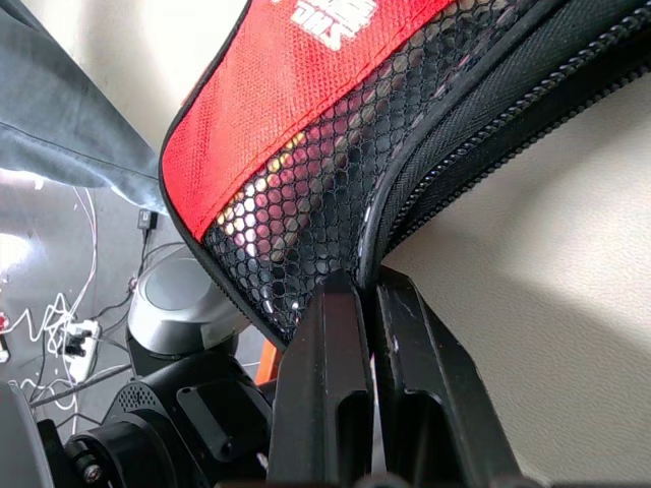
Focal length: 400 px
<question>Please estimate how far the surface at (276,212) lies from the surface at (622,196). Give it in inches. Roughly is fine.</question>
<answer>3 in.</answer>
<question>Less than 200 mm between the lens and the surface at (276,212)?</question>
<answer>Yes.</answer>
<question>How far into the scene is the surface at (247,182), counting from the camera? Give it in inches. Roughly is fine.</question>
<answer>4 in.</answer>
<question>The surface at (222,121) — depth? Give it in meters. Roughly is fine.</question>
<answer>0.13 m.</answer>
